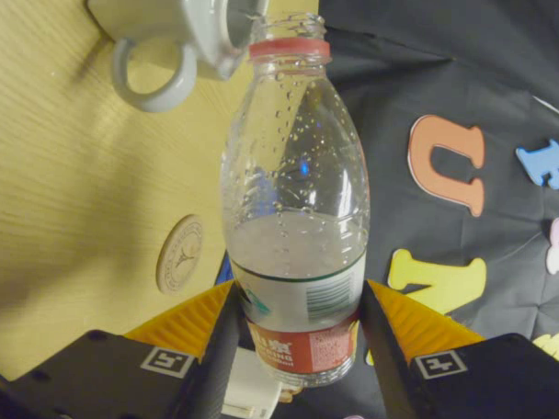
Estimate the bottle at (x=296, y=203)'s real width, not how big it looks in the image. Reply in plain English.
The physical width of the bottle at (x=296, y=203) comes out to 5.6 centimeters.
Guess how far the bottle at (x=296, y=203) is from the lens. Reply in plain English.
The distance from the camera to the bottle at (x=296, y=203) is 10.5 centimeters.
